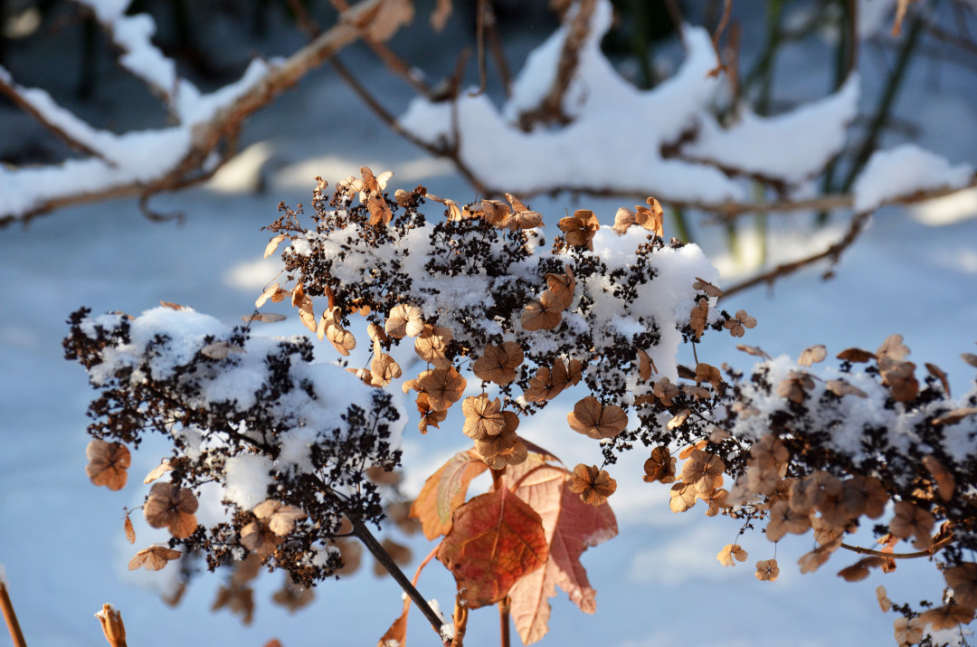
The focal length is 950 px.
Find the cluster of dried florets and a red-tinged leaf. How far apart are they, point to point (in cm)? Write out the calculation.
Cluster of dried florets: pixel (234, 436), depth: about 34.9 cm
Red-tinged leaf: pixel (492, 546), depth: about 40.8 cm
Difference in the image plane: about 10.9 cm
Depth difference = 40.8 - 34.9 = 5.9 cm
Distance = sqrt(difference in the image plane^2 + depth difference^2) = sqrt(10.9^2 + 5.9^2) = 12.4 cm
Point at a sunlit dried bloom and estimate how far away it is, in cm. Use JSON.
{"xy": [597, 418], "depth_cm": 35.0}
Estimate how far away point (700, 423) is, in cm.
35.9
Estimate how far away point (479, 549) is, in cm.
40.6
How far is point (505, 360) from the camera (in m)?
0.34
